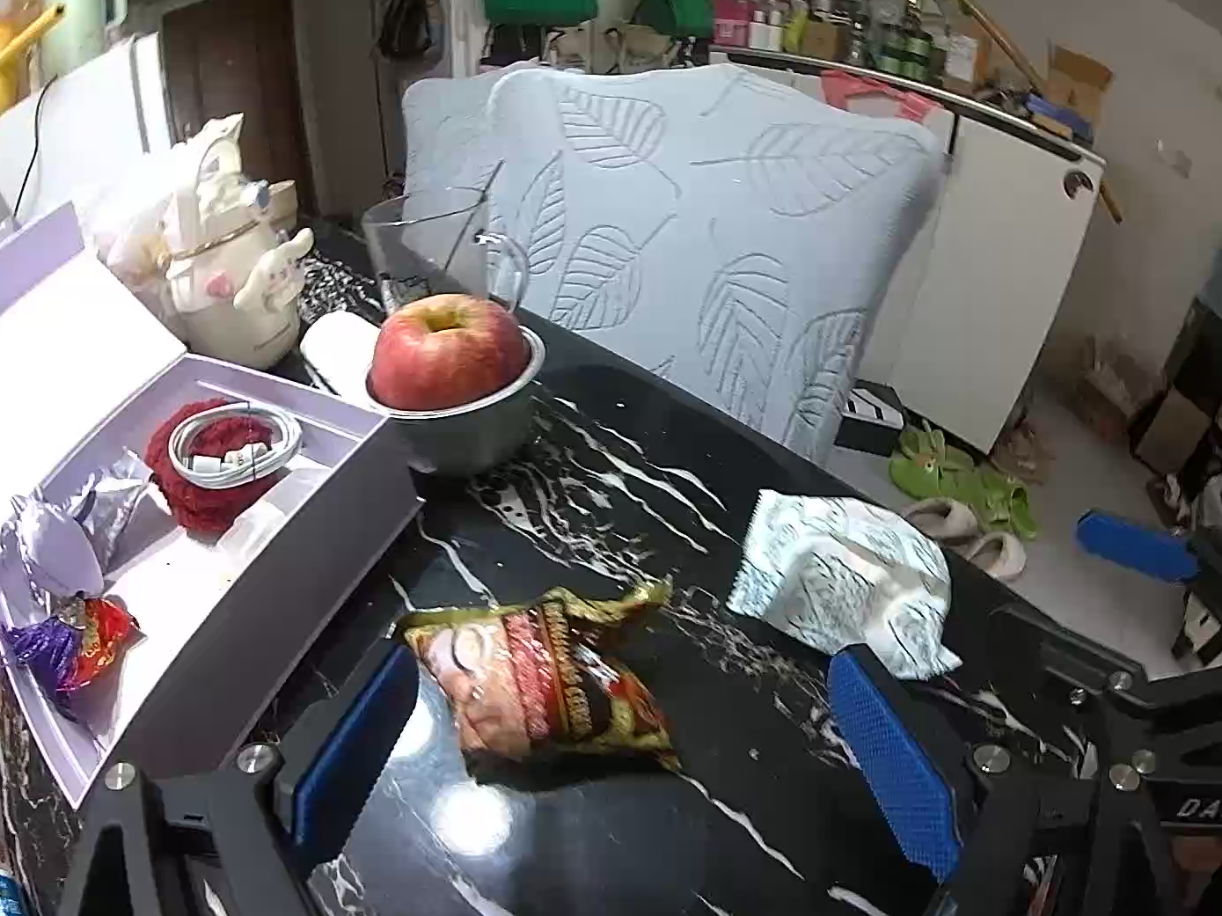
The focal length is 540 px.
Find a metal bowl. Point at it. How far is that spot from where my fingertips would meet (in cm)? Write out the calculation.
Where the fingertips would meet: pixel (617, 633), depth ≈ 13.1 cm
Metal bowl: pixel (466, 439), depth ≈ 24.7 cm
Ahead = object depth - fingertip depth = 24.7 - 13.1 = 11.6 cm
Right of the fingertips ≈ -7.1 cm
Down from the fingertips ≈ -6.0 cm
Total distance = √(ahead² + right² + down²) = √(11.6² + (-7.1)² + (-6.0)²) = 14.9 cm
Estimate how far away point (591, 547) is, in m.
0.251
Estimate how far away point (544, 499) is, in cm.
27.1
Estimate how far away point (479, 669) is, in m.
0.155
